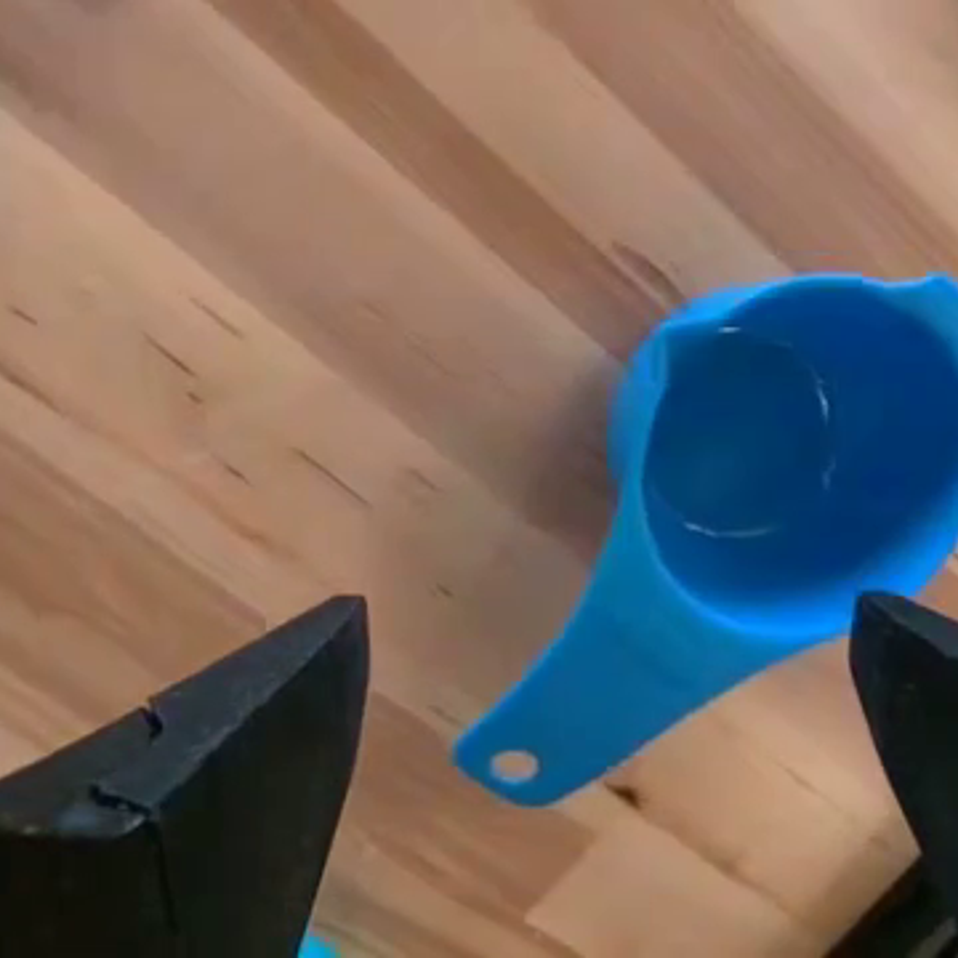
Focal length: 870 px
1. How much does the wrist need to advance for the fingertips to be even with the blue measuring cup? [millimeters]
114 millimeters.
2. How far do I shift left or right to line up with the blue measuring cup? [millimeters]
55 millimeters to the right.
